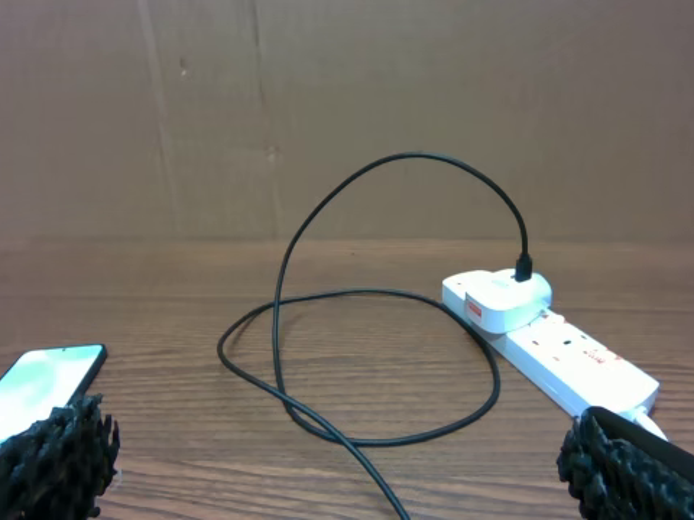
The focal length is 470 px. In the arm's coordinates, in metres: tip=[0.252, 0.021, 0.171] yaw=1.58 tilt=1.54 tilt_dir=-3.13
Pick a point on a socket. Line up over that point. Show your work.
Socket: pixel (557, 347)
Spot straight below the gripper: below the picture
Gap right in the picture ≈ 0.152 m
Gap up in the picture ≈ 0.227 m
Picture right, in the arm's axes = (cos(yaw), sin(yaw)) = (cos(1.58), sin(1.58)) = (-0.009, 1.000)
Picture up, in the arm's axes = (-sin(yaw), cos(yaw)) = (-1.000, -0.009)
Move = gap right × picture right + gap up × picture up = 0.152 × (-0.009, 1.000) + 0.227 × (-1.000, -0.009) = (-0.228, 0.150) m
Goal = tip + move = (0.252, 0.021) + (-0.228, 0.150) = (0.024, 0.171) m
Distance to move = √((-0.228)² + 0.150²) = 0.273 m
Already lined up (within 0.02 m)? 0.273 ≥ 0.02, so no
